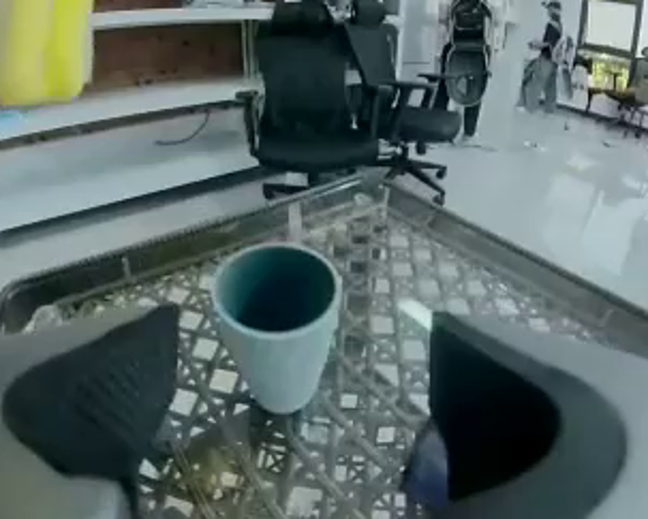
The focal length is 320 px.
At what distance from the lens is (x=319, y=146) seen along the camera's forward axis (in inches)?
49.05

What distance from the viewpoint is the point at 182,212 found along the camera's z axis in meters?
1.639

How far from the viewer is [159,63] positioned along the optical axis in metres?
1.682

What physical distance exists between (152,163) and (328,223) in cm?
165.4

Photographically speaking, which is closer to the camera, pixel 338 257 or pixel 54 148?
pixel 338 257

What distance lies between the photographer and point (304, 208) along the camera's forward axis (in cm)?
52.4

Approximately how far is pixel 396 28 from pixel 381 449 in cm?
245.6

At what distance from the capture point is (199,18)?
1181 mm

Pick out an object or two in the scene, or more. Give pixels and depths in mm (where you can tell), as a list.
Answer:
- metal lattice table [565,304]: 382 mm
- teal cup [276,323]

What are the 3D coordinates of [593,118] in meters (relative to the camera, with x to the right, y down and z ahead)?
(4.333, -1.898, 3.962)

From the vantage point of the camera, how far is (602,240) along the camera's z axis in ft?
5.211

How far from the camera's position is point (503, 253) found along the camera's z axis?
43.3 cm

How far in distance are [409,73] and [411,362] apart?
2.550 metres

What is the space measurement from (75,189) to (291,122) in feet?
4.048

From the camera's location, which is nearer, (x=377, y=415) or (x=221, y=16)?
(x=377, y=415)

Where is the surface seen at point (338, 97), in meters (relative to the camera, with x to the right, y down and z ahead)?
(0.086, -0.838, 1.535)

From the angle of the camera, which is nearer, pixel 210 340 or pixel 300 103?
pixel 210 340

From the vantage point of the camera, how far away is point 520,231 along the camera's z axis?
1636 millimetres
